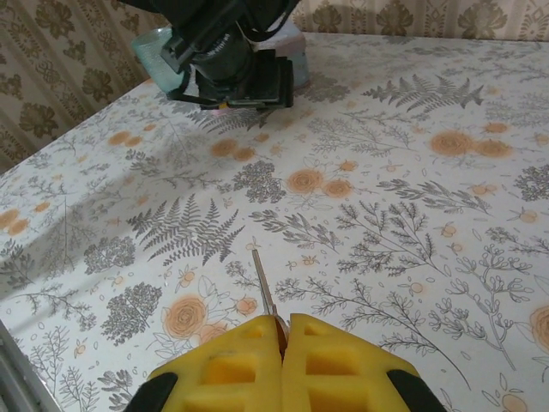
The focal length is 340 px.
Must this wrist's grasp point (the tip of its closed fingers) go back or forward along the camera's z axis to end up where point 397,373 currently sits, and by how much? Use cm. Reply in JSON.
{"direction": "back", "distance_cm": 3.2}

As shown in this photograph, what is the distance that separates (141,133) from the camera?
0.562m

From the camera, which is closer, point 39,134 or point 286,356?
point 286,356

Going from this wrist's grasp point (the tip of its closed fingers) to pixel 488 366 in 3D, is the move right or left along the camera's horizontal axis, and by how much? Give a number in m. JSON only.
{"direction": "right", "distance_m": 0.143}

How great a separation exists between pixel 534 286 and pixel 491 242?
4.6cm

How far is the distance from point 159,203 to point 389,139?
297mm

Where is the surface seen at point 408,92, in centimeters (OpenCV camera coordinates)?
(18.7, -16.1, 47.2)

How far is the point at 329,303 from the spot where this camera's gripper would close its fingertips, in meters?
0.199

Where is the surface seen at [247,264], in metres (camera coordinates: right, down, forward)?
(-0.029, 0.058, 0.329)

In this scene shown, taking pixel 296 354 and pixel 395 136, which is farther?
pixel 395 136

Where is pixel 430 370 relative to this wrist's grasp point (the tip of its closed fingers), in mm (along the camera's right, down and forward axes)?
(106, 79, 138)

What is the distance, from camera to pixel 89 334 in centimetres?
31.3

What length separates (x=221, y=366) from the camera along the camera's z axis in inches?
2.83

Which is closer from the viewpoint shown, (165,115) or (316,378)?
(316,378)

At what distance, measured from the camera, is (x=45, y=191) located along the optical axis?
50.4 centimetres

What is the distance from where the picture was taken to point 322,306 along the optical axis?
0.281 metres

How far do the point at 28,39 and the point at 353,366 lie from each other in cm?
79.6

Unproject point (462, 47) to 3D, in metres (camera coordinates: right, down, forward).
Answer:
(0.294, -0.250, 0.524)

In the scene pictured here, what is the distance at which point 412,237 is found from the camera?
309 mm

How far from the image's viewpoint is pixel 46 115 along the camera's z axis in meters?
0.669

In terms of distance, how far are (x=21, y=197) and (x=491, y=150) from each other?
25.34 inches

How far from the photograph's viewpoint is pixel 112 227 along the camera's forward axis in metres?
0.412

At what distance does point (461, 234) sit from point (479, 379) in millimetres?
123

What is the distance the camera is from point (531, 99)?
40.2 cm

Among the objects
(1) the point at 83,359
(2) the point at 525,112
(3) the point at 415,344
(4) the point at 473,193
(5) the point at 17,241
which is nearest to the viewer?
(3) the point at 415,344

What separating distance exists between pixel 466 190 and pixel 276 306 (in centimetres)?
21.9

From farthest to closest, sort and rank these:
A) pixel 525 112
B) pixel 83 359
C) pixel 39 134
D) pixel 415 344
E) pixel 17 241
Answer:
1. pixel 39 134
2. pixel 17 241
3. pixel 525 112
4. pixel 83 359
5. pixel 415 344
